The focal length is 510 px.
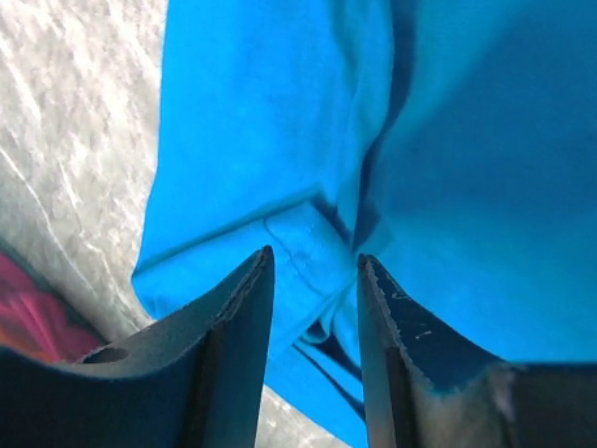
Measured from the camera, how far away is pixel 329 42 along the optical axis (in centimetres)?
14.0

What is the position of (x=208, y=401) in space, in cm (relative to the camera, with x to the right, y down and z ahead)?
(-1.2, 2.5, 7.3)

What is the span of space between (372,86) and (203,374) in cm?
9.5

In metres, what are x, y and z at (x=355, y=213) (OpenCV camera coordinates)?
(0.019, -0.003, 0.164)

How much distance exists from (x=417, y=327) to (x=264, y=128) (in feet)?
0.302

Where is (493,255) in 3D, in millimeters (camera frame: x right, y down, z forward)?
(62, 10, 159)

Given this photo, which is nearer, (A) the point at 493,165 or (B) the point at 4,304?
(A) the point at 493,165

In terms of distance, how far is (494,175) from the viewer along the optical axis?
0.478 ft

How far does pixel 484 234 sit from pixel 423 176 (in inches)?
1.03

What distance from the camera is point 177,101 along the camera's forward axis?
175 mm

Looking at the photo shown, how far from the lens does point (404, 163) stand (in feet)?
0.519

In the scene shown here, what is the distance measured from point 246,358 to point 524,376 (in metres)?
0.076

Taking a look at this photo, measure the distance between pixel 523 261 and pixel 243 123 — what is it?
0.323 feet

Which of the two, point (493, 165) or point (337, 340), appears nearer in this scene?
point (493, 165)

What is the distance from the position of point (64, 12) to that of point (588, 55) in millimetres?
187

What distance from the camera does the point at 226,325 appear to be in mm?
91

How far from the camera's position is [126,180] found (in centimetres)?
23.3

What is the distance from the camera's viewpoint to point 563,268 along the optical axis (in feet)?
0.490

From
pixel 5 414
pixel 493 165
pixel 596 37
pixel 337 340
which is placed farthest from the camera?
pixel 337 340

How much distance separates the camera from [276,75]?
15.1cm

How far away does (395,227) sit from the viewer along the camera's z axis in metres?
0.171

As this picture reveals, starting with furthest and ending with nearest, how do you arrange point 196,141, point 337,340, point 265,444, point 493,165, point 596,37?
point 265,444 → point 337,340 → point 196,141 → point 493,165 → point 596,37

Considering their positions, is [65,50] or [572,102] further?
[65,50]
